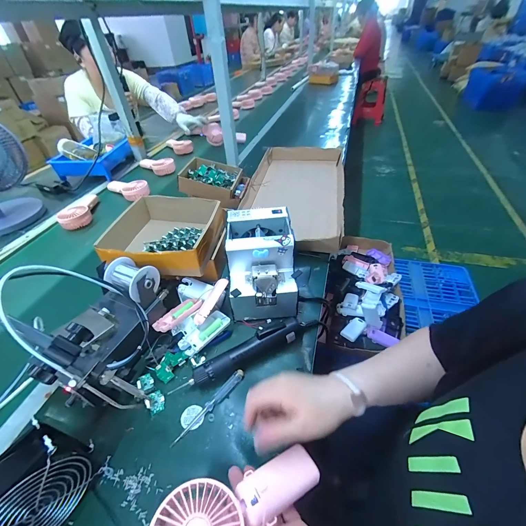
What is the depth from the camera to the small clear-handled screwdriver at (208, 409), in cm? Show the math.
Edge pixels: (241, 369), (171, 447)
True span across the view ≈ 16.1 cm
Apparent span = √((241 - 171)² + (447 - 369)²) = 105 px
Focal length ≈ 260 px
Depth = focal length × true span / apparent span = 260 × 16.1 / 105 = 39.9 cm
